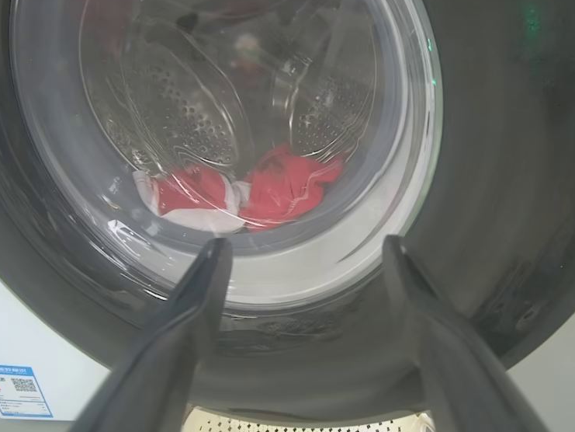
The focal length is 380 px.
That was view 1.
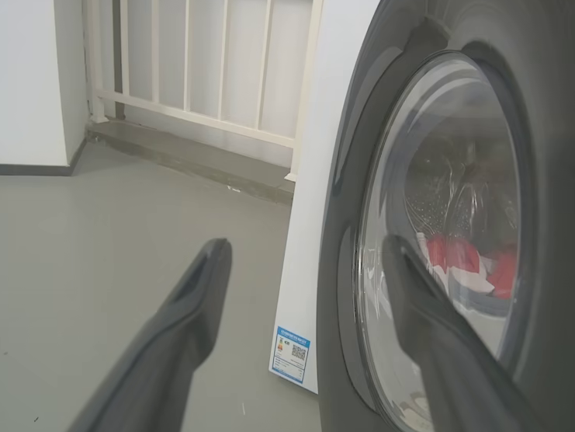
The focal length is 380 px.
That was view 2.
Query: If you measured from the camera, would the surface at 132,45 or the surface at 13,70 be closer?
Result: The surface at 13,70
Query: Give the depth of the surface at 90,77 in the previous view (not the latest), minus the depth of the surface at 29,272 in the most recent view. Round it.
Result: -26 inches
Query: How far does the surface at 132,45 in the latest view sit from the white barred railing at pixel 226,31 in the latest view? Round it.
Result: 20 inches
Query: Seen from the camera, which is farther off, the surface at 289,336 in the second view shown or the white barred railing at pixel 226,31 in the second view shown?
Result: The white barred railing at pixel 226,31 in the second view shown
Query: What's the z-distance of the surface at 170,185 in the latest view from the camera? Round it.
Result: 65 inches
